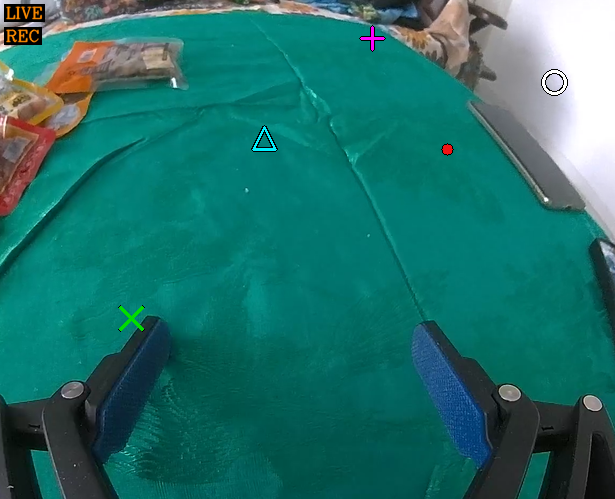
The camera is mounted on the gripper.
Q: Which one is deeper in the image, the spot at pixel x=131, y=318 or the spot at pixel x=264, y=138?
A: the spot at pixel x=264, y=138
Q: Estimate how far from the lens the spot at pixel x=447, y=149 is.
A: 24.6 centimetres
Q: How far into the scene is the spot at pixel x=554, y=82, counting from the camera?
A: 139.8 centimetres
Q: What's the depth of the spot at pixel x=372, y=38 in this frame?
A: 44.3 centimetres
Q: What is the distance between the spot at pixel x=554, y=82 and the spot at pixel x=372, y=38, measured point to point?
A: 183.2 centimetres
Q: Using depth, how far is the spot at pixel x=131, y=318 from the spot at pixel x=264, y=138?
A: 14.2 centimetres
